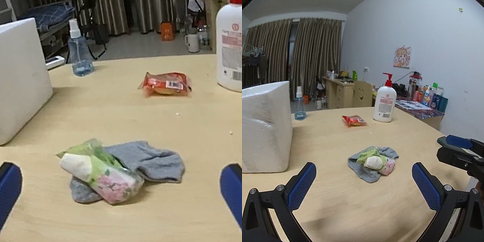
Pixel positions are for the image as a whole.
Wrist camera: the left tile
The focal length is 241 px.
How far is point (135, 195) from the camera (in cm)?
22.9
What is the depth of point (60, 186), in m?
0.254
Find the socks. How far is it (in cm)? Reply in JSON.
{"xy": [116, 175], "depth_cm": 21.5}
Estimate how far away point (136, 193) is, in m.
0.221
